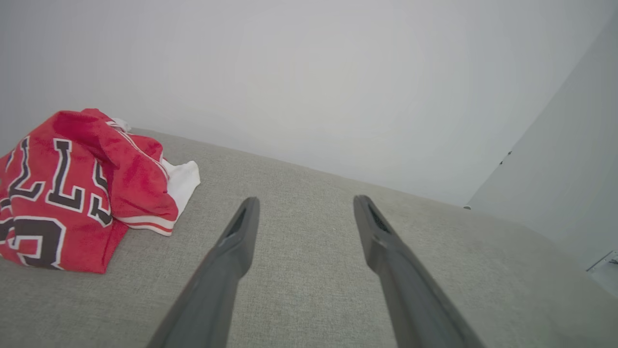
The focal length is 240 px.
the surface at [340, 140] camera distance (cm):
62
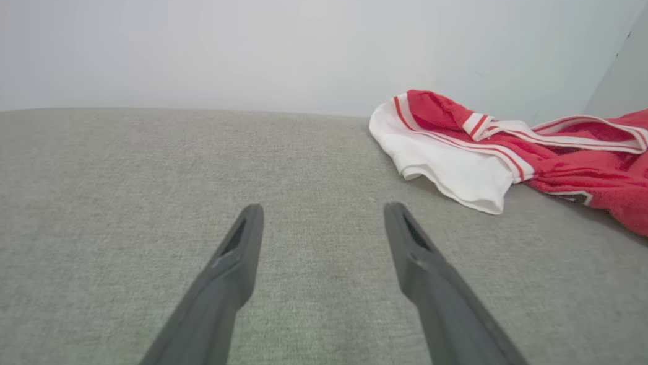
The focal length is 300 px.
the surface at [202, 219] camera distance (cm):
19
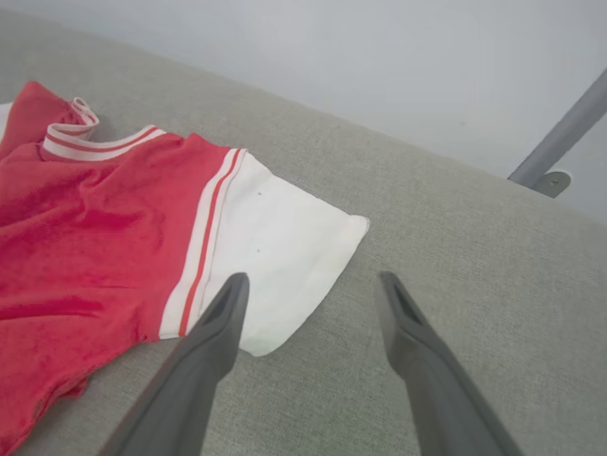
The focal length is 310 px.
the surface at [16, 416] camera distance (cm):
15
